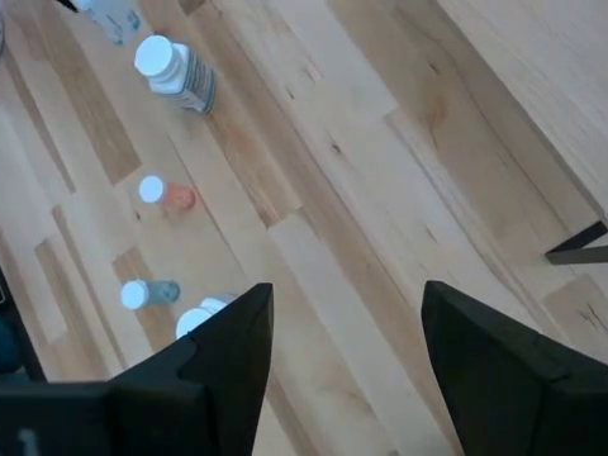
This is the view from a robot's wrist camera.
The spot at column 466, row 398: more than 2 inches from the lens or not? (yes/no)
yes

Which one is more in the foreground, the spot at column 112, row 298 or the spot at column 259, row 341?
spot at column 259, row 341

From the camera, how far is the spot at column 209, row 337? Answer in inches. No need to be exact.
3

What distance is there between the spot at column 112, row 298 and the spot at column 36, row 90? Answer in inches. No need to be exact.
11

